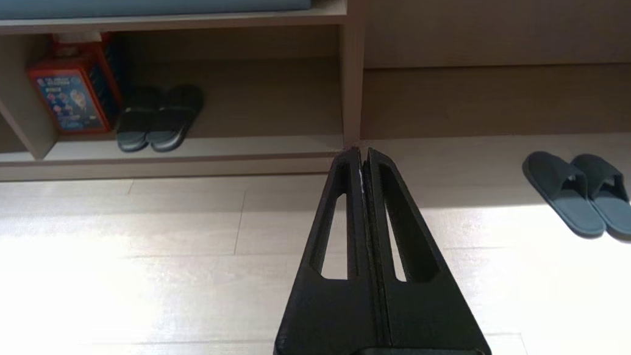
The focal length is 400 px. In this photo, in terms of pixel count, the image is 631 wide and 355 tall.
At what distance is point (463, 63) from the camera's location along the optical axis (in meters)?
1.41

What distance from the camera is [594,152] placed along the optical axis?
42.61 inches

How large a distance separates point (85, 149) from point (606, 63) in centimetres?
173.6

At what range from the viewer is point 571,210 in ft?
3.04

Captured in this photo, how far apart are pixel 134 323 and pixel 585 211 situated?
3.395 feet

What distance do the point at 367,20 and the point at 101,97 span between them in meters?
0.83

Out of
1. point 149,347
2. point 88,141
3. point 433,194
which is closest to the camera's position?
point 149,347

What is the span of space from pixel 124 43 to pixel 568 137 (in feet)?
4.61

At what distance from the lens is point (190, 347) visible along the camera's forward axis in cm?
75.2

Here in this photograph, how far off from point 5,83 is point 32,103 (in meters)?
0.09

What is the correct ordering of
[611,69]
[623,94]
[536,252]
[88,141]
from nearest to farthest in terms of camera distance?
1. [536,252]
2. [88,141]
3. [623,94]
4. [611,69]

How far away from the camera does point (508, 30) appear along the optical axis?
132.2cm

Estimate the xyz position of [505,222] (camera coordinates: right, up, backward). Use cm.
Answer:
(45.4, -10.7, -92.9)

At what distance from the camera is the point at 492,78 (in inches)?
53.57

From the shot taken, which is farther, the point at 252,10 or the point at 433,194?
the point at 433,194

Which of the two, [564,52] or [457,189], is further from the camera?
[564,52]

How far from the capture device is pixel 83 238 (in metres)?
0.95

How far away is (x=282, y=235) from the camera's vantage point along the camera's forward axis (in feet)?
3.05

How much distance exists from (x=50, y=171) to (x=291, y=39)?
2.655ft

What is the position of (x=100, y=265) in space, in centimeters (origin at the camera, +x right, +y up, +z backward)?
(-47.8, -19.6, -89.2)

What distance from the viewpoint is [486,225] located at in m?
0.93

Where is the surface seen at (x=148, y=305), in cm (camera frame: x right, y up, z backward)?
(-34.1, -26.1, -81.7)
